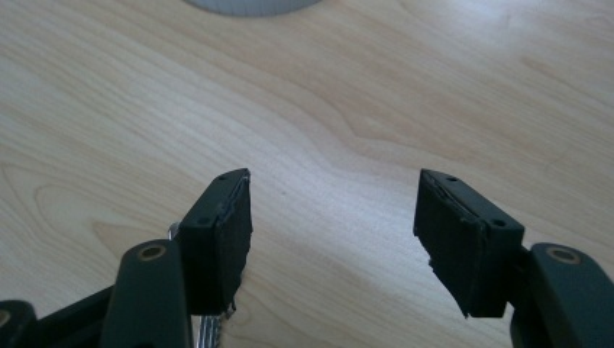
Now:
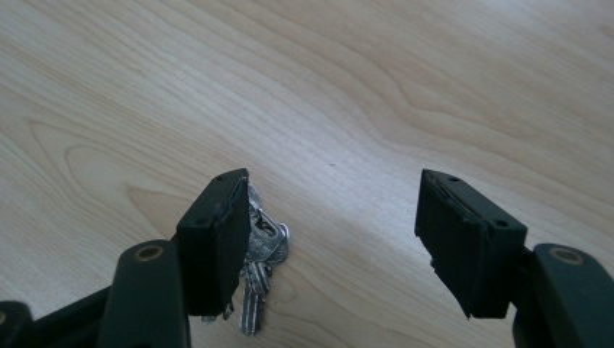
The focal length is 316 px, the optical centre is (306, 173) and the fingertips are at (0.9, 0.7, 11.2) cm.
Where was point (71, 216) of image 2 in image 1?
[38, 253]
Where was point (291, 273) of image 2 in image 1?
[246, 297]
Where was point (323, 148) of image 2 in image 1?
[276, 178]
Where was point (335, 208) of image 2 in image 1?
[287, 233]
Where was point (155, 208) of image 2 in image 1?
[119, 241]
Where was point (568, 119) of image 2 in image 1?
[498, 141]
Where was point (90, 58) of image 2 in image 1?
[62, 104]
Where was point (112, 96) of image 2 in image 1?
[80, 138]
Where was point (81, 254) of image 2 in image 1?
[46, 289]
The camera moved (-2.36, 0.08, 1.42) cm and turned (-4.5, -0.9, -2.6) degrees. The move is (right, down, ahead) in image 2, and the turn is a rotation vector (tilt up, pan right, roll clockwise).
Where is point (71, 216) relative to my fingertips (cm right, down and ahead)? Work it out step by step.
In image 1: (38, 253)
Lens distortion: small
With the camera's turn undone = (38, 253) rotated by (4.5, 0.9, 2.6) degrees = (48, 215)
Parallax in x = 48 − 71 = -23 px
Pixels from centre = 48 − 306 = -258 px
Depth = (focal length × move right − pixels from centre × move ahead) / parallax = (316 × (-2.36) − (-258) × 1.42) / (-23) = (-745.76 − (-366.36)) / (-23) = -379.4 / (-23) = 16.5 cm
Right of the camera = (x − centre x) × depth / focal length = (71 − 306) × 16.5 / 316 = -12.3 cm
Down from the camera = (y − centre y) × depth / focal length = (216 − 173) × 16.5 / 316 = 2.2 cm
Offset = (right, down, depth) − fingertips = (-12.3, 2.2, 16.5) − (0.9, 0.7, 11.2) = (-13.2, 1.5, 5.3) cm
Is that point where the fingertips would close? no
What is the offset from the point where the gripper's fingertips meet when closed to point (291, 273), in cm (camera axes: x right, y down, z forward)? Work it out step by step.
In image 1: (246, 297)
Lens distortion: small
With the camera's turn undone = (246, 297) rotated by (4.5, 0.9, 2.6) degrees = (248, 266)
Parallax in x = 248 − 291 = -43 px
Pixels from centre = 248 − 306 = -58 px
Depth = (focal length × move right − pixels from centre × move ahead) / parallax = (316 × (-2.36) − (-58) × 1.42) / (-43) = (-745.76 − (-82.36)) / (-43) = -663.4 / (-43) = 15.4 cm
Right of the camera = (x − centre x) × depth / focal length = (291 − 306) × 15.4 / 316 = -0.7 cm
Down from the camera = (y − centre y) × depth / focal length = (273 − 173) × 15.4 / 316 = 4.9 cm
Offset = (right, down, depth) − fingertips = (-0.7, 4.9, 15.4) − (0.9, 0.7, 11.2) = (-1.6, 4.2, 4.2) cm
Is that point where the fingertips would close? no
